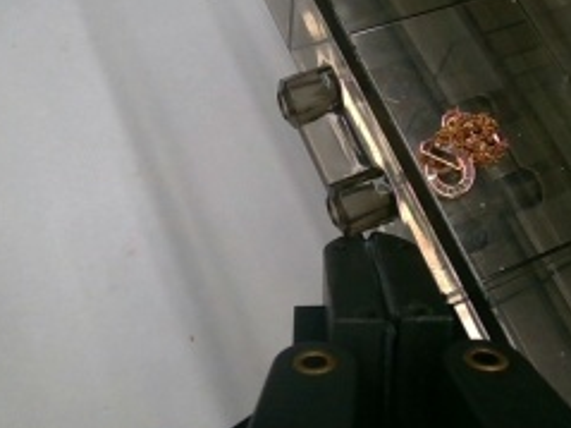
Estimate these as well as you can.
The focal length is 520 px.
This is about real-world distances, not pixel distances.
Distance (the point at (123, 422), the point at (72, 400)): 0.7 in
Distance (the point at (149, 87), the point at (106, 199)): 1.9 in
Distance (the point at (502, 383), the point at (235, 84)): 6.8 in
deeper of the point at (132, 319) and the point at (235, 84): the point at (235, 84)
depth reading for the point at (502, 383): 2.5 in
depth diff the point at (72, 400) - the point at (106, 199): -1.0 in
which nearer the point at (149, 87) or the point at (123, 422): the point at (123, 422)
